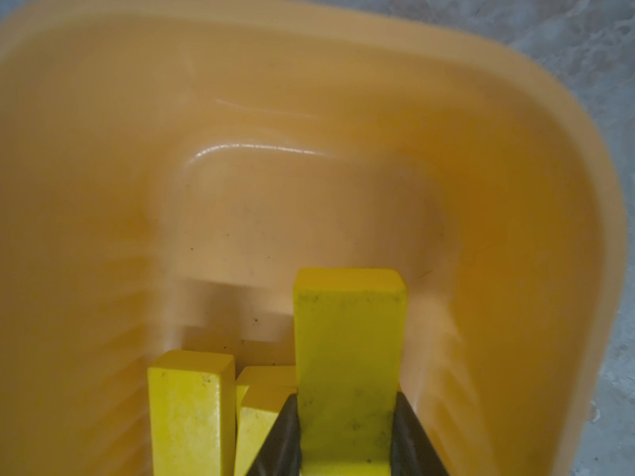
Centring the orange-yellow plastic tub located at (208, 146) horizontally in the photo means moving it to the right.
In the photo, the yellow block located at (330, 389) appears, relative to the orange-yellow plastic tub located at (208, 146), more to the right.
The vertical direction in the image that takes the gripper toward the orange-yellow plastic tub located at (208, 146) is up.
toward the orange-yellow plastic tub located at (208, 146), the camera-relative depth direction for the yellow block located at (330, 389): farther
In this shot, the vertical image direction of the yellow block located at (330, 389) with respect to the orange-yellow plastic tub located at (208, 146) is down.
